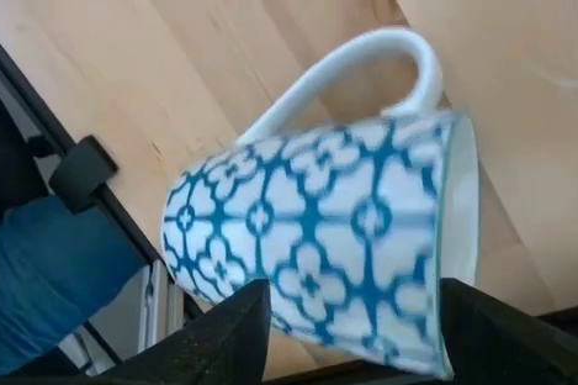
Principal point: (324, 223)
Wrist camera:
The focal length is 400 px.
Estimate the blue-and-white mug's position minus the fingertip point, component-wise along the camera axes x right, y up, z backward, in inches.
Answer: (-0.3, 0.9, 0.0)
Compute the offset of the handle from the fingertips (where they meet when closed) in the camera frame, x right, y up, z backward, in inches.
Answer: (0.5, 3.3, -1.3)
